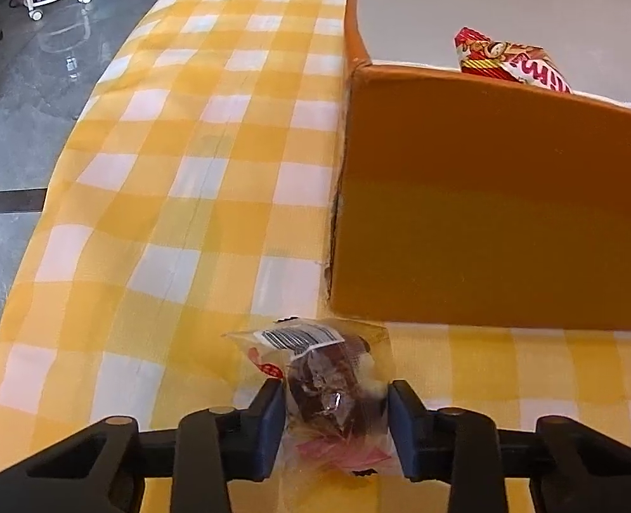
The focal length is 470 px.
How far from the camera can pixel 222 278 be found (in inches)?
8.11

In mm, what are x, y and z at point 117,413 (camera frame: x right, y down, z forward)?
(-76, 58, 161)

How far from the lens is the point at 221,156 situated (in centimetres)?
25.4

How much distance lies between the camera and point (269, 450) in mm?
105

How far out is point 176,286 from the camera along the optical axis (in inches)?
7.92

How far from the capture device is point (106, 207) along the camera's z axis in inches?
8.91

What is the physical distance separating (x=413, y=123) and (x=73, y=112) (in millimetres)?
1072

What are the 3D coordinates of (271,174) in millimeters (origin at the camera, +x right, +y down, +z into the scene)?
(-23, -43, 246)

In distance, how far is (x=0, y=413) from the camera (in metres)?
0.16

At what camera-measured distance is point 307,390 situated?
0.13m

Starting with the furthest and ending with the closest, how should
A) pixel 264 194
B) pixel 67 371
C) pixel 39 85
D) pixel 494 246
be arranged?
pixel 39 85 → pixel 264 194 → pixel 67 371 → pixel 494 246

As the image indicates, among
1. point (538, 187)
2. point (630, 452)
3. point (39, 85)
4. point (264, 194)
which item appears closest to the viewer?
point (630, 452)

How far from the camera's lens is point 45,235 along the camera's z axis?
21.5cm

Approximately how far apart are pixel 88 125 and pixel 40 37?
4.582 feet

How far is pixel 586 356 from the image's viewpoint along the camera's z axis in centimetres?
18.3

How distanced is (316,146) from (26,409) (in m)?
0.20

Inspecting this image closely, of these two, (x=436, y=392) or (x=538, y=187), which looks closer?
(x=538, y=187)

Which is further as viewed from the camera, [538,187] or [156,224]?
[156,224]

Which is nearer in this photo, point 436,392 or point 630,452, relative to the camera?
point 630,452

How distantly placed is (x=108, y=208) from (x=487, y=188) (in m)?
0.18

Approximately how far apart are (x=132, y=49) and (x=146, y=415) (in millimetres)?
303

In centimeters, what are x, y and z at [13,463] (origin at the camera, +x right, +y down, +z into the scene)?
(-12.4, 8.1, 14.9)

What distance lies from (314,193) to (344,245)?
89mm
